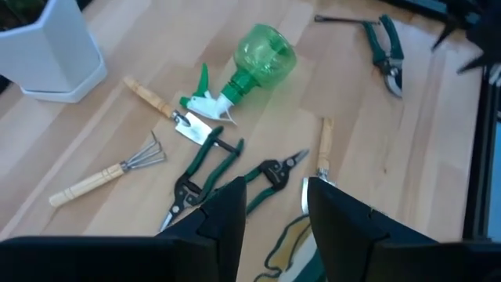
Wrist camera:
Operator: To put the wooden-handled rake at pixel (106, 176) at the small wooden-handled trowel at pixel (160, 106), which way in the frame must it move? Answer with up or down.
Robot: Up.
Operator: To close up the space between the gripper and the wooden-handled rake at pixel (106, 176), which way should the gripper move sideways?
Robot: Left.
Operator: Which sideways direction, as seen in the image, moves the gripper toward the small wooden-handled trowel at pixel (160, 106)?
Robot: Left.
